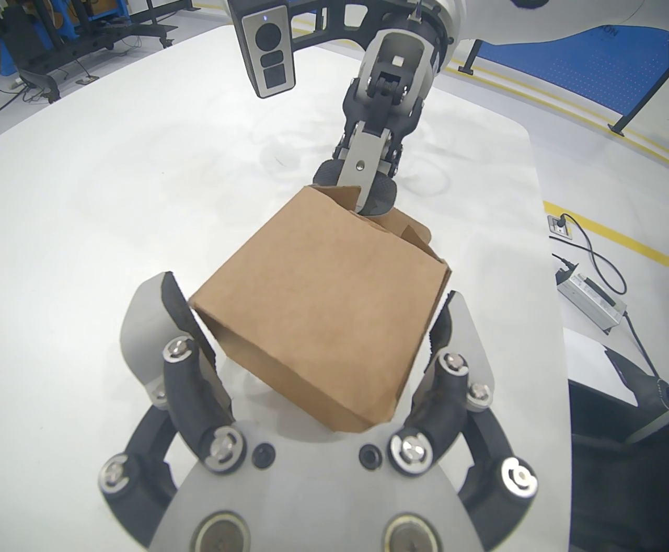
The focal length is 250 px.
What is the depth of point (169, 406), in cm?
6.9
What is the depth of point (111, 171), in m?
0.22
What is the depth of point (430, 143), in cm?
32.8
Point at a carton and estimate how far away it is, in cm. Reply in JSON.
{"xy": [324, 293], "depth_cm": 9.9}
